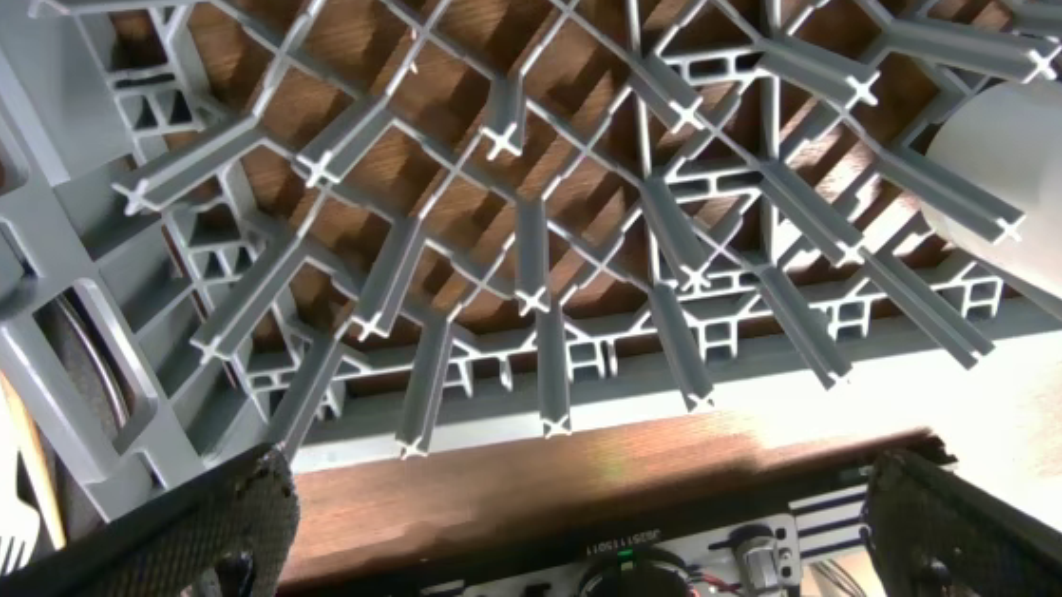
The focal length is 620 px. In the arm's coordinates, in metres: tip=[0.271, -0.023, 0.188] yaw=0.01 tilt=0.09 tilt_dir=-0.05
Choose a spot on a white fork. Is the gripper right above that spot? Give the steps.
White fork: at (10, 518)
Going straight down, the gripper lands at: (546, 147)
Gap right in the picture ~ -0.294 m
Gap up in the picture ~ -0.197 m
Picture right, in the arm's axes = (cos(yaw), sin(yaw)) = (cos(0.01), sin(0.01)) = (1.000, 0.010)
Picture up, in the arm's axes = (-sin(yaw), cos(yaw)) = (-0.010, 1.000)
Move = gap right * picture right + gap up * picture up = -0.294 * (1.000, 0.010) + (-0.197) * (-0.010, 1.000) = (-0.292, -0.200) m
Goal = tip + move = (0.271, -0.023) + (-0.292, -0.200) = (-0.021, -0.223) m
Length of the move = sqrt((-0.292)**2 + (-0.200)**2) = 0.354 m
Lined up (within 0.02 m)? 0.354 >= 0.02, so no
